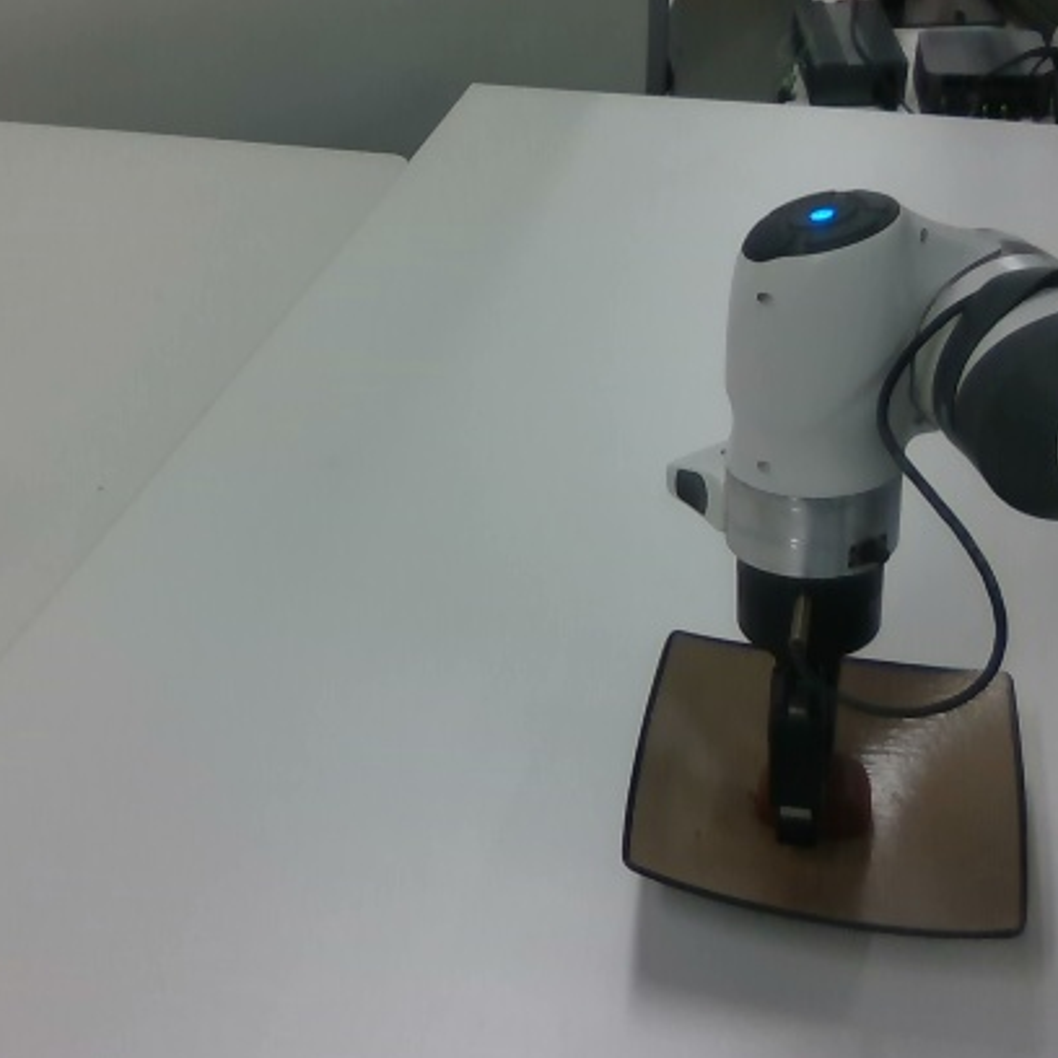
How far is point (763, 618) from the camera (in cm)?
82.5
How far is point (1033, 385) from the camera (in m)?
0.68
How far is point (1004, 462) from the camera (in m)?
0.70
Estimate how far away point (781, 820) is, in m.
0.86
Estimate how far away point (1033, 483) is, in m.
0.69
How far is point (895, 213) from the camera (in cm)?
72.8
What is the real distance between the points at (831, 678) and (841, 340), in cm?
20.9
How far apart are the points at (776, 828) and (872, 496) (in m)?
0.21
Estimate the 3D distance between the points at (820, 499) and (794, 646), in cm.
9.3
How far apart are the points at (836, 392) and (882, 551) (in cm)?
9.2
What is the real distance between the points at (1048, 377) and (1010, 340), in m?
0.03
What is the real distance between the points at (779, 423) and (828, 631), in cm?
12.4
